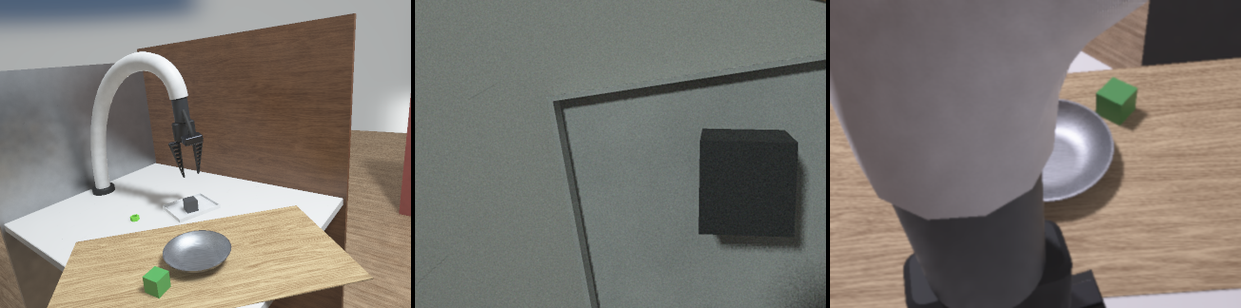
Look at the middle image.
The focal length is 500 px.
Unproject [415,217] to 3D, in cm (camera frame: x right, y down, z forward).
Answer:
(-10.5, 3.2, 27.6)

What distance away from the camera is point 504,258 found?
0.888 feet

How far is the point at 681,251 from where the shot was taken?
0.249 meters

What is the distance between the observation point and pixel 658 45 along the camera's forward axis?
0.775 ft

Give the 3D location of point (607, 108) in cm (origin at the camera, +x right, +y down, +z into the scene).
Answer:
(-0.6, -2.2, 24.3)

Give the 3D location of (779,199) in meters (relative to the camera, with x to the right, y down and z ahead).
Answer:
(0.064, 0.018, 0.196)

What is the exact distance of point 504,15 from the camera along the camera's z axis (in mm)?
248

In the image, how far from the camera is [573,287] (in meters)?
0.266

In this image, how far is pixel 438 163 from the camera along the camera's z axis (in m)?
0.268

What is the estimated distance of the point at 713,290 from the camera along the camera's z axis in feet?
0.818

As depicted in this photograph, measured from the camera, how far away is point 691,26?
0.232 m

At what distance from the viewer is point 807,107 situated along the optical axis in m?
0.225
